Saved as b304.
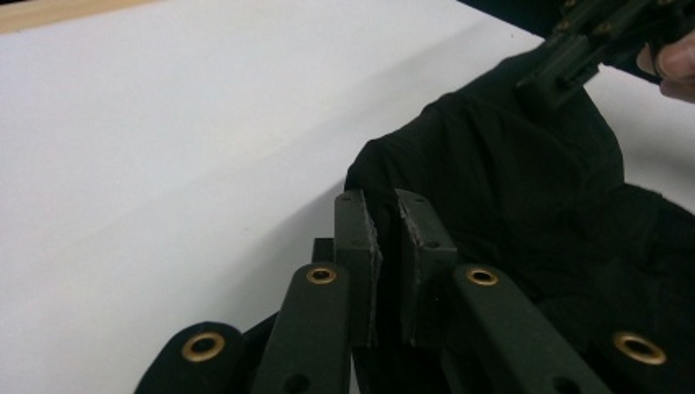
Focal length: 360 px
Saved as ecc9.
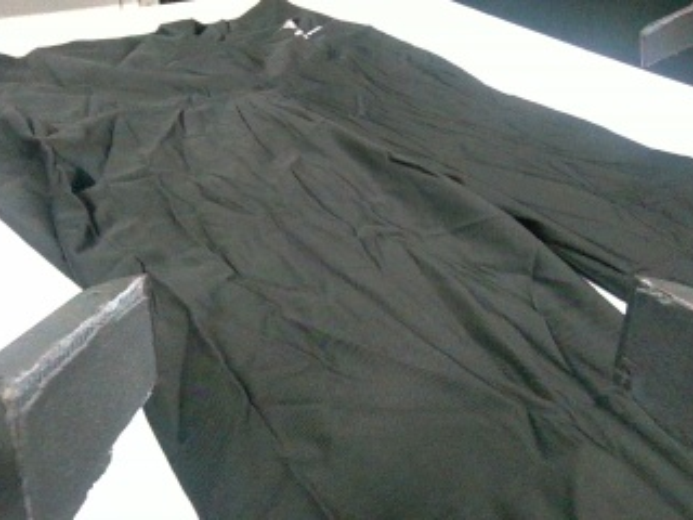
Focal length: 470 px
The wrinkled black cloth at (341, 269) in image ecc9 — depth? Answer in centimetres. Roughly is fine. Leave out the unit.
20
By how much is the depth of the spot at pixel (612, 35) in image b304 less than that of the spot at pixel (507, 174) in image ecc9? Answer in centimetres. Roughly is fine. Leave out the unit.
11
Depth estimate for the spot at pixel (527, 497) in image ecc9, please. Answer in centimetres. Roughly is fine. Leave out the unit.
14
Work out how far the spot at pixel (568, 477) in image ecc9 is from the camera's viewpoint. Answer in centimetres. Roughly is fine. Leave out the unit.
15
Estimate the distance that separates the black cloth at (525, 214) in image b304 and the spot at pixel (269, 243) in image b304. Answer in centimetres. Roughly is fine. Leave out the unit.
13
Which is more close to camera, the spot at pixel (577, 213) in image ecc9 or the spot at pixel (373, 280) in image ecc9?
spot at pixel (373, 280) in image ecc9
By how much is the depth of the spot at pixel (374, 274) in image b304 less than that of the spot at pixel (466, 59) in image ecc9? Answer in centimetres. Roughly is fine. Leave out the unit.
35
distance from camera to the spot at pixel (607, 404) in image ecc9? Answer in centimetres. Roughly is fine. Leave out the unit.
17
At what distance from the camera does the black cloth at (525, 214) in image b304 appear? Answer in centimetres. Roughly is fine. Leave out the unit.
18
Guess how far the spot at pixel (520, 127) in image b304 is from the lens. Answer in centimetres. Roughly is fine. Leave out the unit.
18
